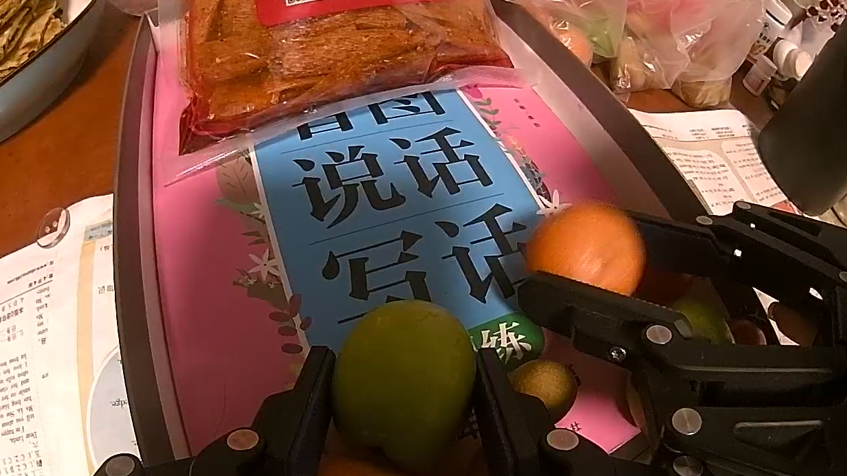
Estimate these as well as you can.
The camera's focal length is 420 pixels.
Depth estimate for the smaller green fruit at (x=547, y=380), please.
4.8 inches
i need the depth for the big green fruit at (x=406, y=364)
3.9 inches
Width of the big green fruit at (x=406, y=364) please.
1.4 inches
